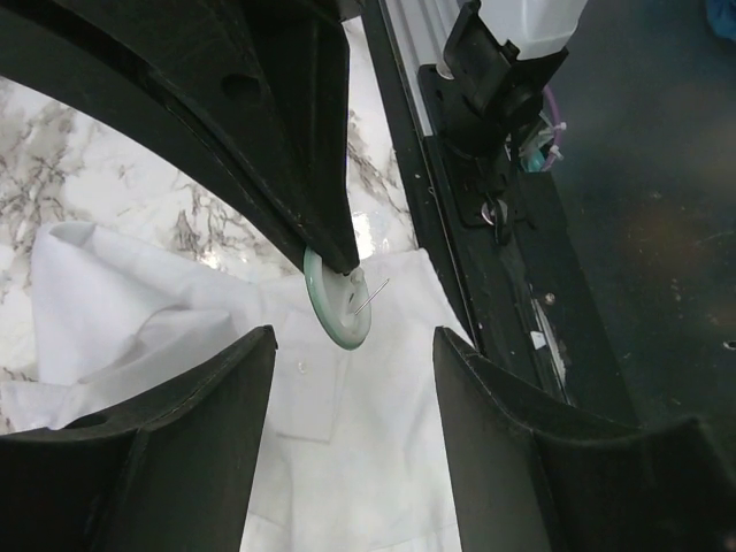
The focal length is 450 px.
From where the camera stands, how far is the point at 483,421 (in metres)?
0.083

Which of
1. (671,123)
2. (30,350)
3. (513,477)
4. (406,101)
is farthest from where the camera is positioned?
(671,123)

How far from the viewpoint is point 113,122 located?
102 mm

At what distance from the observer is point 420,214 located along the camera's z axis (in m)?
0.451

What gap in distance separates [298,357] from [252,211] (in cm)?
24.8

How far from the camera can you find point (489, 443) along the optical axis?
3.11 inches

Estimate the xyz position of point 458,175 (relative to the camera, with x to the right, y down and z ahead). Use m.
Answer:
(0.087, -0.106, 0.451)

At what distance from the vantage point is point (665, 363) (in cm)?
42.2

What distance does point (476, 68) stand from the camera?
1.156ft

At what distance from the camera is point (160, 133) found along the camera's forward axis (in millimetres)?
106

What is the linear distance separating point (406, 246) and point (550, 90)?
0.270m

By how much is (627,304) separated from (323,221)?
402 millimetres

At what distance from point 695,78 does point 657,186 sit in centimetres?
19.4

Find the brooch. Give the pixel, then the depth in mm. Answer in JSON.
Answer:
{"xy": [337, 301], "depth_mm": 150}

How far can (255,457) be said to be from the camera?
12.4 cm

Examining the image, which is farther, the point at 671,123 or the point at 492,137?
the point at 671,123

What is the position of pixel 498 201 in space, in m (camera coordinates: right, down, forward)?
(0.125, -0.078, 0.441)

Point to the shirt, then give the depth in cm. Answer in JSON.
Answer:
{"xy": [345, 460], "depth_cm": 34.7}

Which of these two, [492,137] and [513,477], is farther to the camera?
[492,137]
